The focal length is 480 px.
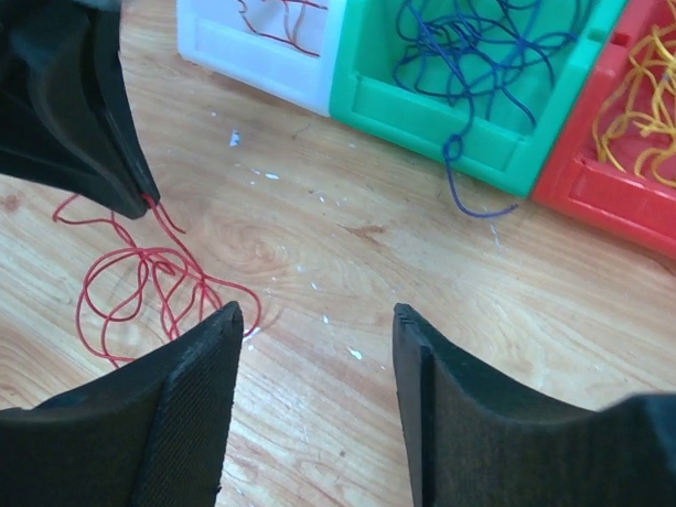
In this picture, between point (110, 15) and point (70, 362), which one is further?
point (70, 362)

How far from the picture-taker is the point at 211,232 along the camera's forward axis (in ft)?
0.985

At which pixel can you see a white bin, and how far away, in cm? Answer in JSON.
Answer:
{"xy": [250, 58], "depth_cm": 29.0}

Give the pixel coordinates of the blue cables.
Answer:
(470, 47)

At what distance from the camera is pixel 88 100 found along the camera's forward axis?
0.169m

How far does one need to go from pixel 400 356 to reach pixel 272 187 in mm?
198

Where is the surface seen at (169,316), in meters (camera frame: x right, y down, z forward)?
(-0.102, 0.038, 0.286)

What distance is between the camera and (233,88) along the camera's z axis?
1.100ft

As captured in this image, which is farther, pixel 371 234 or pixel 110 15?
pixel 371 234

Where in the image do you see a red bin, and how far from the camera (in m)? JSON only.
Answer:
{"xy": [646, 202], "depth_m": 0.212}

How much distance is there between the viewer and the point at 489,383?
0.277ft

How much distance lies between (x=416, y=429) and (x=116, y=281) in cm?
25.5

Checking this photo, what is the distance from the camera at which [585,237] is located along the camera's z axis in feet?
0.833

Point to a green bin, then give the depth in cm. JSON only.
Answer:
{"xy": [426, 107], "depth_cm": 24.6}

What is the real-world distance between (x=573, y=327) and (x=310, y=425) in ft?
0.476

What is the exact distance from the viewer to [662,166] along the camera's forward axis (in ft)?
0.834

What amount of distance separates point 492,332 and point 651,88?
164 millimetres

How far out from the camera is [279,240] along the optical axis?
28.9cm

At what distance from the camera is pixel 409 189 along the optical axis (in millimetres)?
284

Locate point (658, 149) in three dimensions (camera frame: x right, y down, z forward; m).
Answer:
(0.176, -0.057, 0.258)
